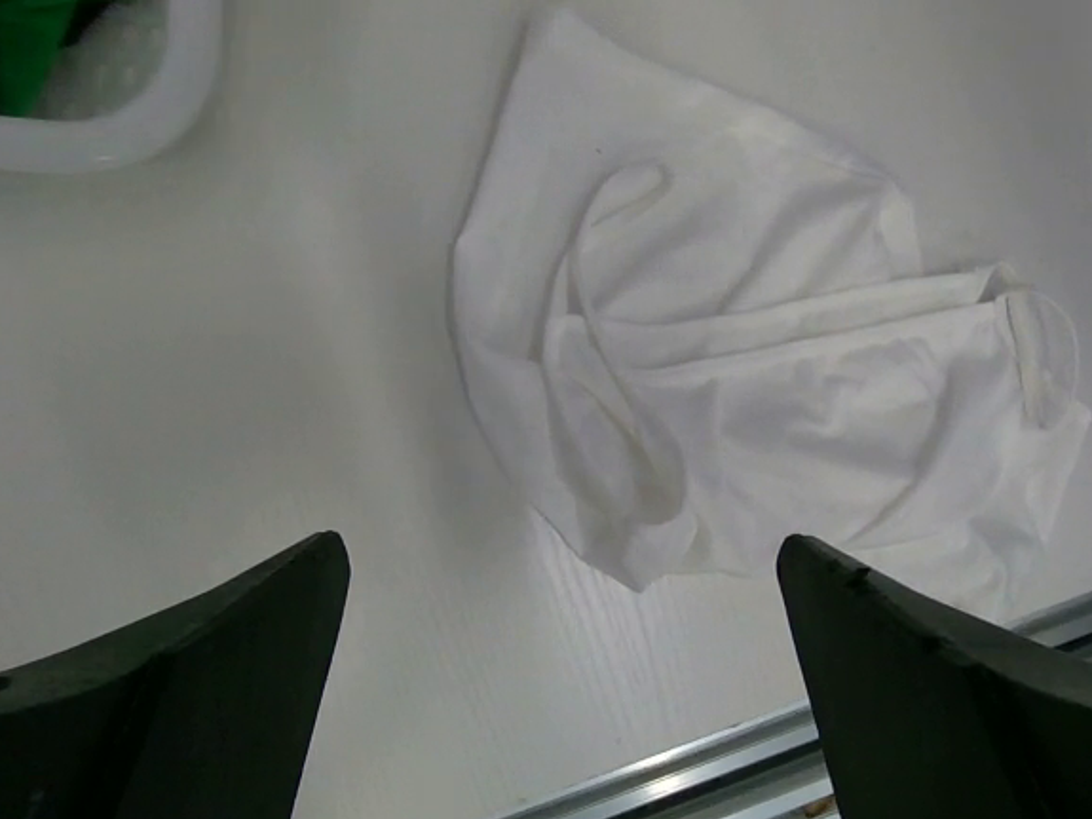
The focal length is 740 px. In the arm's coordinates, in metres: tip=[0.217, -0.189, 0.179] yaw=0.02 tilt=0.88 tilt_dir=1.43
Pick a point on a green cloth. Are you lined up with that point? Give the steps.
Green cloth: at (16, 37)
Spot straight below the gripper: (494, 506)
Error right in the picture ≈ -0.159 m
Error up in the picture ≈ 0.152 m
Picture right, in the arm's axes = (cos(yaw), sin(yaw)) = (cos(0.02), sin(0.02)) = (1.000, 0.020)
Picture up, in the arm's axes = (-sin(yaw), cos(yaw)) = (-0.020, 1.000)
Move = error right × picture right + error up × picture up = -0.159 × (1.000, 0.020) + 0.152 × (-0.020, 1.000) = (-0.162, 0.149) m
Goal = tip + move = (0.217, -0.189) + (-0.162, 0.149) = (0.055, -0.040) m
Distance to move = √((-0.162)² + 0.149²) = 0.220 m
Lined up (within 0.02 m)? 0.220 ≥ 0.02, so no
